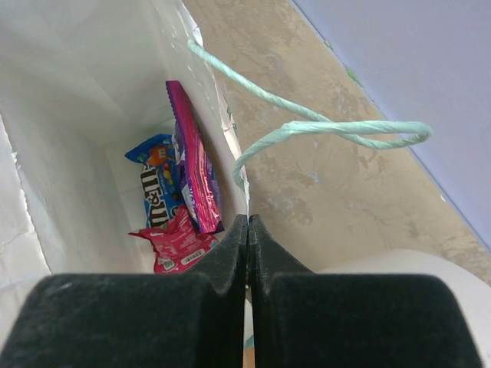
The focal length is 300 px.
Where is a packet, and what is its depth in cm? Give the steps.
Location: (198, 184)
Opposite edges: (169, 81), (212, 232)
Size in the image = sqrt((212 - 169)^2 + (232 - 81)^2) = 157 px
Actual size: about 13.1 cm
Depth = focal length * actual size / size in the image = 300 * 13.1 / 157 = 25.0 cm
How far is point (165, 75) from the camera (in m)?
0.268
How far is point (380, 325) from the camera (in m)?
0.031
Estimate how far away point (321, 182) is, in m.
0.418
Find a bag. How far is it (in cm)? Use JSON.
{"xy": [87, 65], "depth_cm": 22.0}
